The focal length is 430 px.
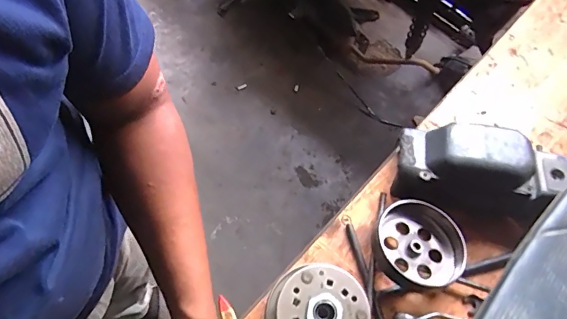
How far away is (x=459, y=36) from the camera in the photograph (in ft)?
5.304

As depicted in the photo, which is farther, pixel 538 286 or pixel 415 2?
pixel 415 2

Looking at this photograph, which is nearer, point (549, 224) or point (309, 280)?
point (549, 224)

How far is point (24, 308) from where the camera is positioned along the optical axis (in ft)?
0.970

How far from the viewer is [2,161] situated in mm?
227

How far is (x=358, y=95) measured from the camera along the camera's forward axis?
1556 millimetres

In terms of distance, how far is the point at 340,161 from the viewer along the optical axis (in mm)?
1413

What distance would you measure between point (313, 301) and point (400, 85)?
4.019 feet

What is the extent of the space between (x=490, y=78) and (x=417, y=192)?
0.933 feet

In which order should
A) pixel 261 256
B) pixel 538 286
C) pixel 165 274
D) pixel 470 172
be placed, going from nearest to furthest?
pixel 538 286
pixel 165 274
pixel 470 172
pixel 261 256

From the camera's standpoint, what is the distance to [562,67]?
759mm

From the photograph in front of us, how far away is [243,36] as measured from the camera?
5.245ft

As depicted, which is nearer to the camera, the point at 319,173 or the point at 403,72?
the point at 319,173

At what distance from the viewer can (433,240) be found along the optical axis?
575mm

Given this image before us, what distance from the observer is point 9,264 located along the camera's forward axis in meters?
0.268

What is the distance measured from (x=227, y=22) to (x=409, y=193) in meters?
1.225

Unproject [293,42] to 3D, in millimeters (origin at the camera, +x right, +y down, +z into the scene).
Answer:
(35, -432, 1572)

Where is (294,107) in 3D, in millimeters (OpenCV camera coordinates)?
(39, -183, 1500)

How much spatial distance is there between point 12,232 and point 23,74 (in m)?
0.109

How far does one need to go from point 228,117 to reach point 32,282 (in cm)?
119.5

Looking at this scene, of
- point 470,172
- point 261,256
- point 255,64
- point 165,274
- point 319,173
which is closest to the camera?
point 165,274

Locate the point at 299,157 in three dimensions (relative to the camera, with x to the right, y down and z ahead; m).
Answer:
(0.054, -0.008, 1.405)

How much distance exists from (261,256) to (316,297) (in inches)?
32.19
